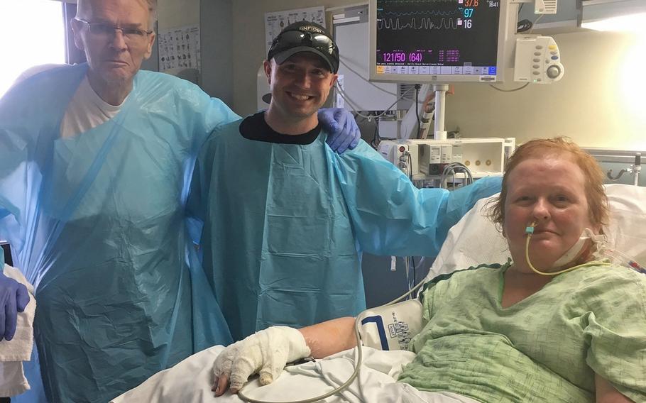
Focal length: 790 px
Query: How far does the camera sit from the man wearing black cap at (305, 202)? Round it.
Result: 6 feet.
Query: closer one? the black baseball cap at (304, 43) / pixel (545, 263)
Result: Pixel (545, 263).
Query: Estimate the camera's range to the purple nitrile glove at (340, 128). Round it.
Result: 7 feet.
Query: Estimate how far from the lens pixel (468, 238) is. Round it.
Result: 6 feet.
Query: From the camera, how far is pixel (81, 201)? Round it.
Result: 6 feet.
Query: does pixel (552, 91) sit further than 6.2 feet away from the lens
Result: Yes.
